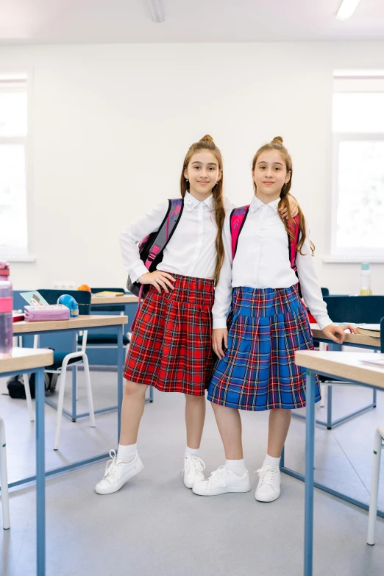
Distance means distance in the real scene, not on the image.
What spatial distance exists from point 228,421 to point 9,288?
100cm

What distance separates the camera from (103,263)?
455 cm

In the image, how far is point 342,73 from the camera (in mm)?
4375

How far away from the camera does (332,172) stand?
14.5 ft

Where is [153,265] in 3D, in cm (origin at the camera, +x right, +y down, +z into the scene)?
(-16, -9, 189)

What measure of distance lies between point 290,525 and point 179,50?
4185 mm

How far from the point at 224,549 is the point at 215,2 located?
12.7 feet

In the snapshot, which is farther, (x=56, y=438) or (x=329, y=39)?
(x=329, y=39)

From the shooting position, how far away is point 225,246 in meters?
1.82

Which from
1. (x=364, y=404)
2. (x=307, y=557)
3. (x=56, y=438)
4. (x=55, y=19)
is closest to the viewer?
(x=307, y=557)

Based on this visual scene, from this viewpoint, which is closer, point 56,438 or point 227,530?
point 227,530

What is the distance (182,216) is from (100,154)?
295 centimetres

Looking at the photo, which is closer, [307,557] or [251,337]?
[307,557]

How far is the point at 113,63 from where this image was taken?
14.6ft

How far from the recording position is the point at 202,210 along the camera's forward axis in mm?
1860

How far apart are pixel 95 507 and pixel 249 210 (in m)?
1.23

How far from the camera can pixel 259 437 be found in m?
2.52

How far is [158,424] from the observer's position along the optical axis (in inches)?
108

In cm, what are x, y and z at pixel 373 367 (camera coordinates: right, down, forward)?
(39, 17, 102)

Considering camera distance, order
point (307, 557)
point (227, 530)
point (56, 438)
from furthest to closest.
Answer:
point (56, 438) → point (227, 530) → point (307, 557)

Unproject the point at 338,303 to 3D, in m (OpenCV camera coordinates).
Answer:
(0.77, 0.08, 2.47)

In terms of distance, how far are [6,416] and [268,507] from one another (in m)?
1.83

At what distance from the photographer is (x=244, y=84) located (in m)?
4.41
